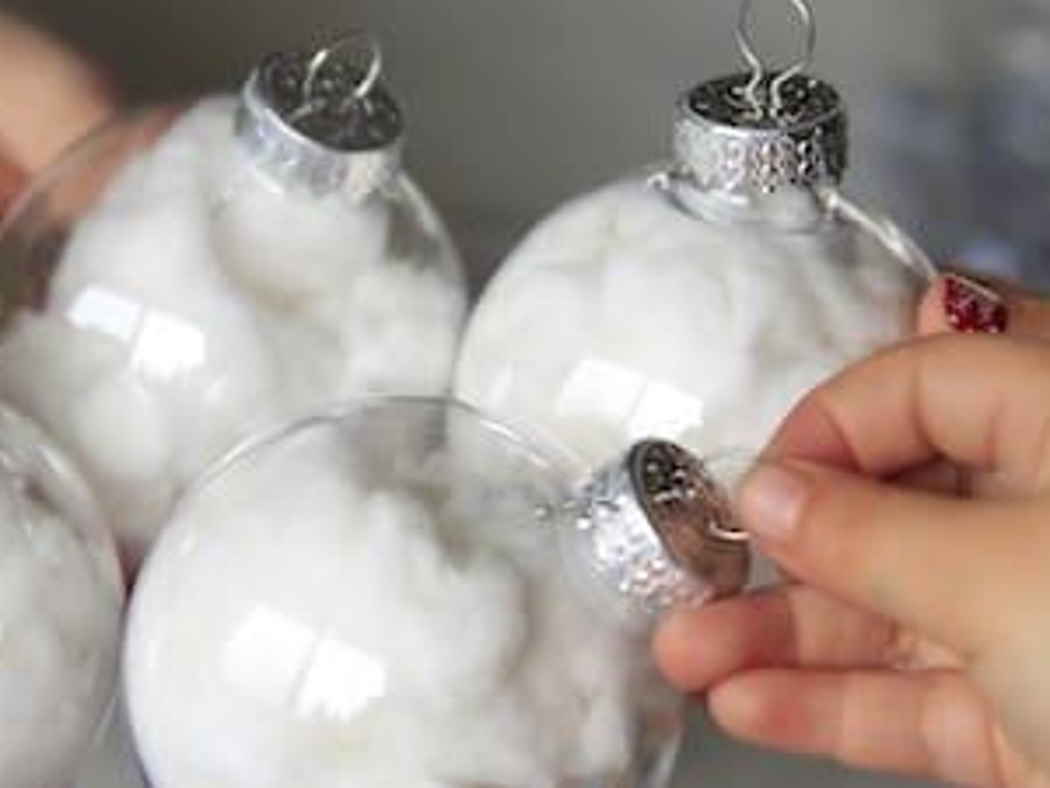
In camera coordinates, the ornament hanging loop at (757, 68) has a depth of 0.578 meters.
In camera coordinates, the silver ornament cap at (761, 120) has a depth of 0.569 meters.
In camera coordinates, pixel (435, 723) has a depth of 0.528 meters.
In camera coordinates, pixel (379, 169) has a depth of 0.599 meters.
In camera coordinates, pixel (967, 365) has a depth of 0.528 meters.
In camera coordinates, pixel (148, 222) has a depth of 0.597 meters.
